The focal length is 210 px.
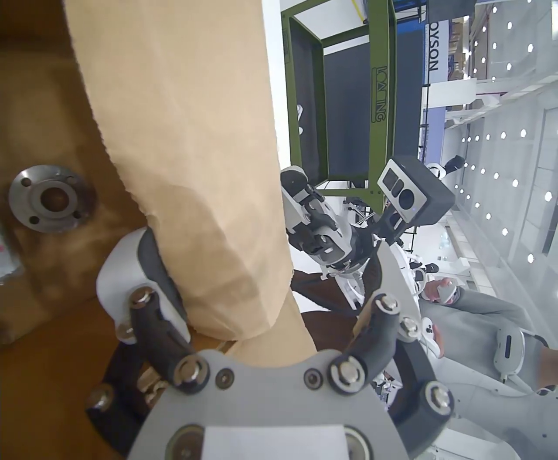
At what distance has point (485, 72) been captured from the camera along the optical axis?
13.125 ft

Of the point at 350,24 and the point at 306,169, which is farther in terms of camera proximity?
the point at 350,24

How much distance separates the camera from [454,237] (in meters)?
5.245

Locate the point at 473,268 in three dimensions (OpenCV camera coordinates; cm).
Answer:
(463.2, 85.9, 452.8)

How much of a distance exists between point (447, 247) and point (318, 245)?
6671 mm

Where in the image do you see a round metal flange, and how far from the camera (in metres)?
(48,204), 0.155 metres

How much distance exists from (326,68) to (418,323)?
1.480 m

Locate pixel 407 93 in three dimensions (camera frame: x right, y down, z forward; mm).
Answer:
(670, -685, 983)

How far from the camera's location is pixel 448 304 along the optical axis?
80.1 cm

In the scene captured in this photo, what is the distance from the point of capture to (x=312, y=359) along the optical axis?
6.1 centimetres

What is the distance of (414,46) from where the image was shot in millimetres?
914

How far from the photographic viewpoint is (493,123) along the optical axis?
14.595 feet

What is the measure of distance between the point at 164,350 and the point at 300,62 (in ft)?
3.568

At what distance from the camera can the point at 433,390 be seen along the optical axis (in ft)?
0.202

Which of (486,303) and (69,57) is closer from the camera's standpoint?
(69,57)

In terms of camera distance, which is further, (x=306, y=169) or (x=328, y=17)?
(x=328, y=17)

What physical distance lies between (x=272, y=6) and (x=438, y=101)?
6291 mm

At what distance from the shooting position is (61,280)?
0.175 meters
